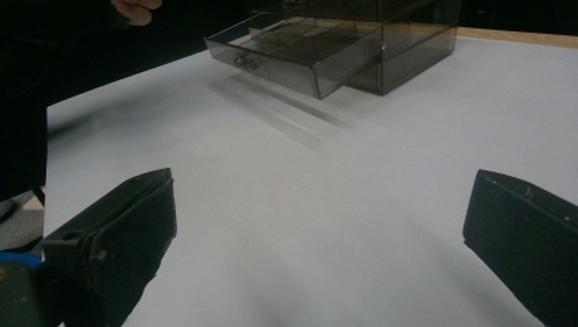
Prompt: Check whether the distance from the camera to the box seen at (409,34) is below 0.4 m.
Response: Yes

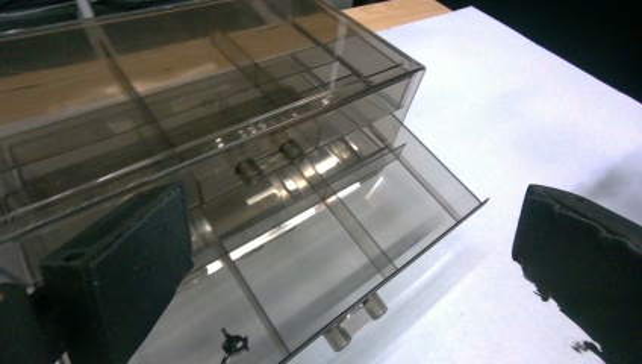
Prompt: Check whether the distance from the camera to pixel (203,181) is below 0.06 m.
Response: No

